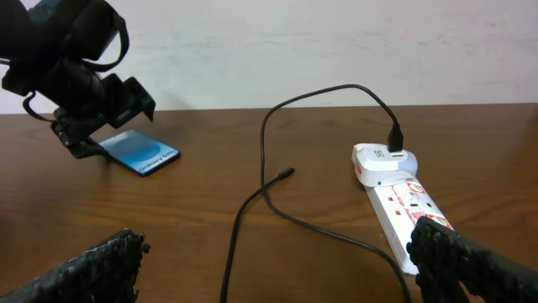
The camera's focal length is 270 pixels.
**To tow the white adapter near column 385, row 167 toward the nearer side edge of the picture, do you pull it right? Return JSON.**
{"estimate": "yes"}

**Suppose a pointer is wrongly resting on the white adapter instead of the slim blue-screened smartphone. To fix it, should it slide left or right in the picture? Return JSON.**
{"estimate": "left"}

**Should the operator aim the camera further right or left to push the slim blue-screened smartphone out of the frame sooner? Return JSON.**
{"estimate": "right"}

